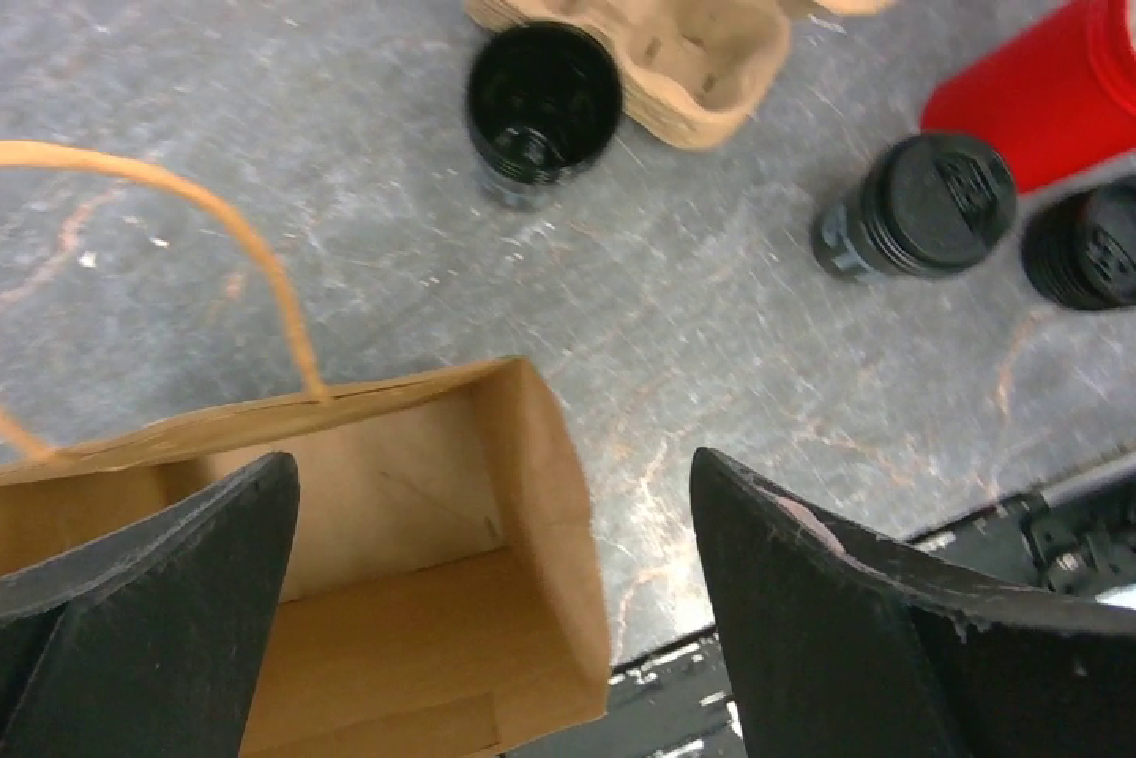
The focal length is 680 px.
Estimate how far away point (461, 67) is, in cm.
48.3
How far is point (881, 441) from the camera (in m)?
0.493
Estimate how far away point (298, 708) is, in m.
0.257
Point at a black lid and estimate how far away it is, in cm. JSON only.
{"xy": [947, 180], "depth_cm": 40.0}
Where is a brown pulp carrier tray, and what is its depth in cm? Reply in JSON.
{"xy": [699, 51], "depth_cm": 46.1}
